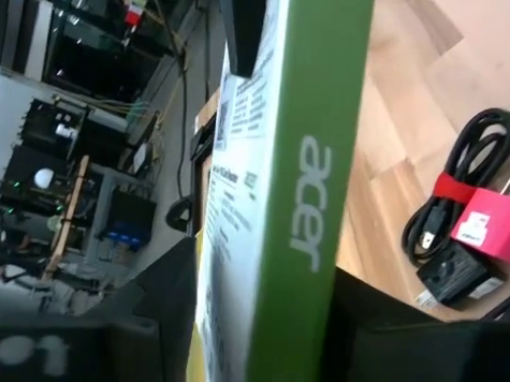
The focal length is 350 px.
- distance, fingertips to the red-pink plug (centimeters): 20.9
